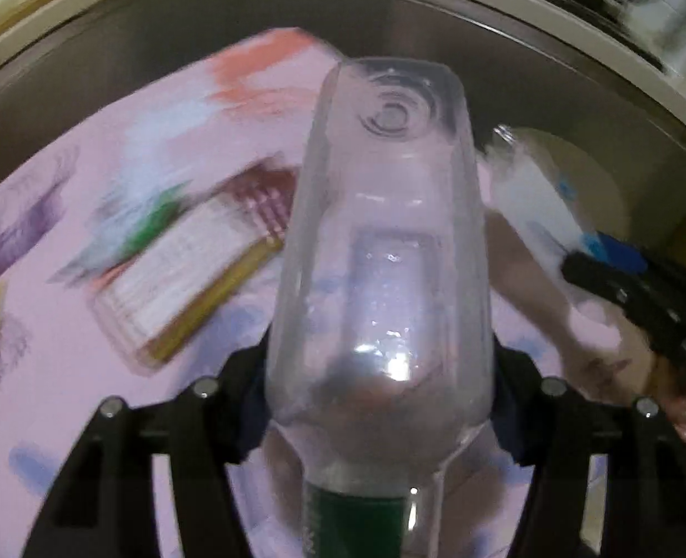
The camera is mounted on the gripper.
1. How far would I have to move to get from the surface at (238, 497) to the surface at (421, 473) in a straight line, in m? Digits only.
0.139
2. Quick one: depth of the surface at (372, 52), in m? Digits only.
0.546
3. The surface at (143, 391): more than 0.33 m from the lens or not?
no
